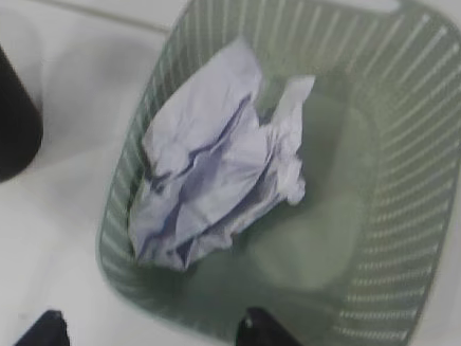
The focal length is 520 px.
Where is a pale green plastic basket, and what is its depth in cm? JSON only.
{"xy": [406, 193], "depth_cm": 29.9}
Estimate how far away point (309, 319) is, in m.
0.311
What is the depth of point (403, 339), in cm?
22.9
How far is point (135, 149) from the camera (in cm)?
27.3
